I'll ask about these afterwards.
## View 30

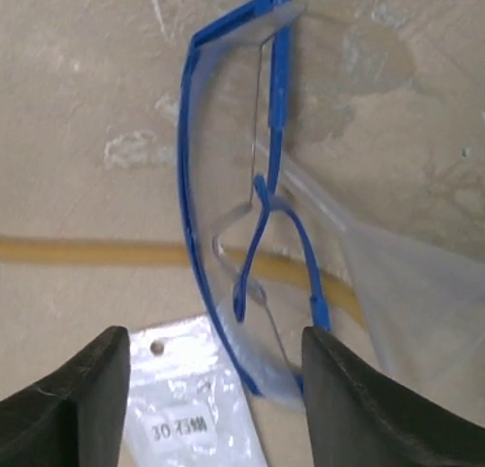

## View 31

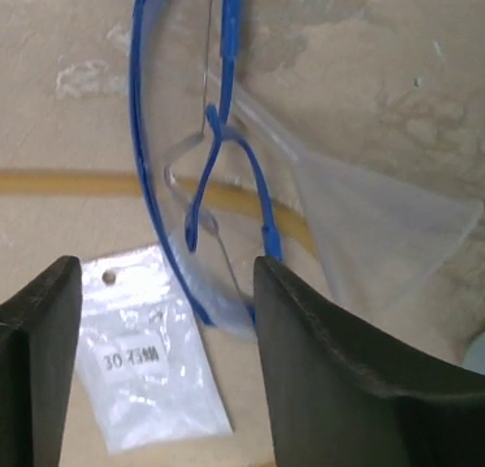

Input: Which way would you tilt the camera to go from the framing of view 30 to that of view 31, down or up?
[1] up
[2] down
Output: 2
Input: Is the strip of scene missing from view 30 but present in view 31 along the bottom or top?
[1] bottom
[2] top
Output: 1
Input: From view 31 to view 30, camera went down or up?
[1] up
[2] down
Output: 1
